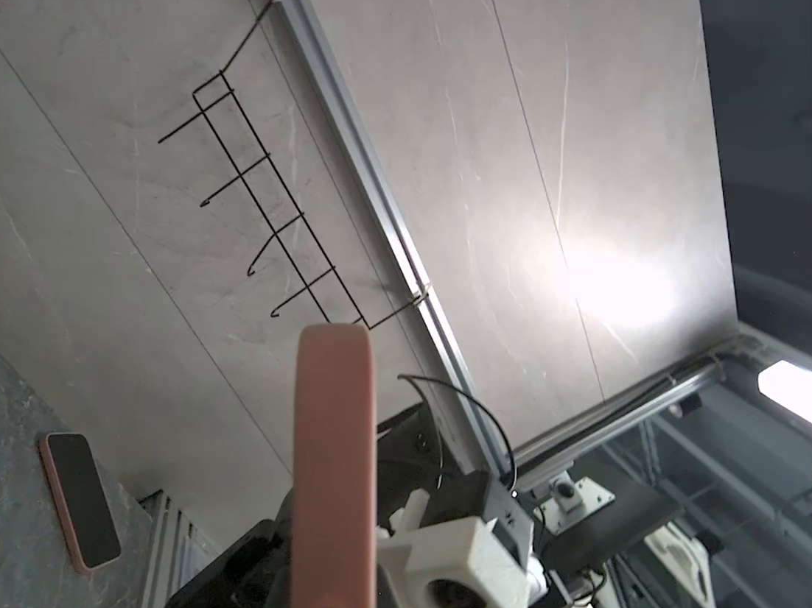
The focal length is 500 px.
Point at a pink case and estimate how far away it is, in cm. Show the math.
Pixel: (80, 502)
Endpoints: (60, 433), (100, 567)
Size in the image = √((100 − 60)² + (567 − 433)²) = 140 px
Real size ≈ 14.9 cm
Depth = focal length × real size ÷ size in the image = 500 × 14.9 ÷ 140 = 53.2 cm
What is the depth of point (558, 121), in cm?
64.0
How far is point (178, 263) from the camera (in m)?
0.627
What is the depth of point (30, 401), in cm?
57.7
